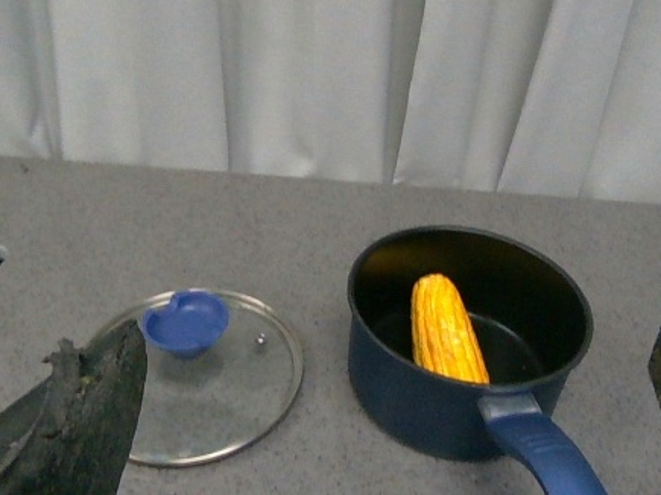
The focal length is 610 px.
> is the pot located at (453, 407) further away than 20 centimeters from cam
(Y/N)
Y
> Say which is nearer to the lens: the corn located at (445, 328) or the point at (339, 99).
corn located at (445, 328)
> Could you work out the distance between the lid located at (210, 377) and the pot located at (453, 407)? (in centimeters)
18.9
> Between the point at (237, 190) and the point at (166, 315), what's closest to the camera?
point at (166, 315)
> Can you tell how far the lid located at (210, 377) is from the camera? (in centimeters)
46.2
